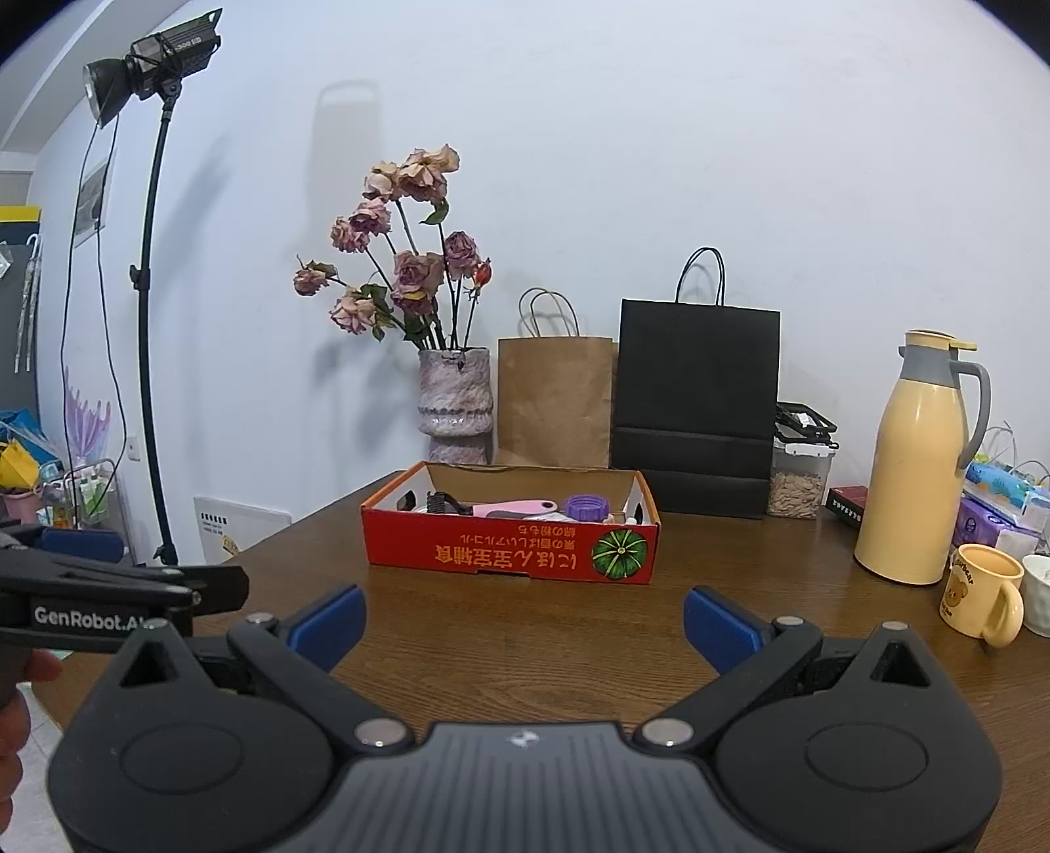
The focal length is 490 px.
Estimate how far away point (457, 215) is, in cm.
83.8
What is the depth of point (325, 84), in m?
0.817
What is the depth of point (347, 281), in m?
0.927
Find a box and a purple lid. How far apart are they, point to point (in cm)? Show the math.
Box: at (617, 552), depth ~ 50.5 cm
Purple lid: at (585, 508), depth ~ 57.9 cm
Offset across the image ~ 4.9 cm
Depth offset = 57.9 - 50.5 = 7.4 cm
Straight-line distance = sqrt(offset across the image**2 + depth offset**2) = sqrt(4.9**2 + 7.4**2) = 8.9 cm
